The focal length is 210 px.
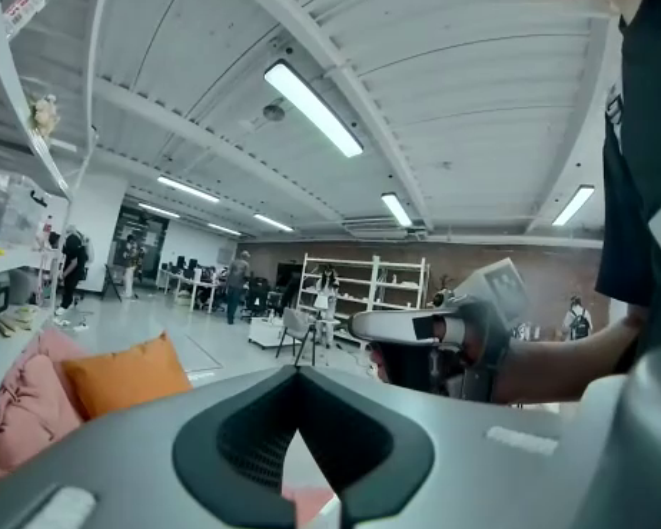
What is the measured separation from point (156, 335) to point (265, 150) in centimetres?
308.2

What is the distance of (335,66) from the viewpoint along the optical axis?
124.1cm

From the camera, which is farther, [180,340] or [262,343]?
[262,343]

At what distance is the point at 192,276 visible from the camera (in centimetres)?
439.6

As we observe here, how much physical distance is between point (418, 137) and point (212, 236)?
4.864m

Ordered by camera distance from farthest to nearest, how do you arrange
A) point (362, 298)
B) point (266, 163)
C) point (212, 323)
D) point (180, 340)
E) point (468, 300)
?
point (362, 298), point (212, 323), point (266, 163), point (180, 340), point (468, 300)

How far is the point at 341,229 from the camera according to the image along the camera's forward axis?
17.396ft

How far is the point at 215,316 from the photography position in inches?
169.33

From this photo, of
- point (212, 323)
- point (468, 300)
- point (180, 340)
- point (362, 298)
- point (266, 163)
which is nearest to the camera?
point (468, 300)

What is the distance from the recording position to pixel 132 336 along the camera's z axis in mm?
2025

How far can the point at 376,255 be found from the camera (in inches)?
197.13

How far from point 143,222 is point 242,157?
3530 millimetres

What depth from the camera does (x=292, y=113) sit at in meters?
2.033

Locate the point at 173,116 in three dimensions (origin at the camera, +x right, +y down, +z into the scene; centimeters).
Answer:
(-179.7, -180.1, 184.3)

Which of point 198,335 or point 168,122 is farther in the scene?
point 198,335

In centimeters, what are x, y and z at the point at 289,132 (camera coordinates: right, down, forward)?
(-45.4, -162.0, 235.1)

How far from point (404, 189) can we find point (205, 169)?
3416 millimetres

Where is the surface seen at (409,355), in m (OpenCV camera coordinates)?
(0.084, 0.094, 0.214)

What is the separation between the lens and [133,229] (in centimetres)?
383.5

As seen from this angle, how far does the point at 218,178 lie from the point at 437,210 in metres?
4.148

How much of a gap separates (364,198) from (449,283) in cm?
238.6

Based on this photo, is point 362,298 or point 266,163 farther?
point 362,298

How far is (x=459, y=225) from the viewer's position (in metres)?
4.303
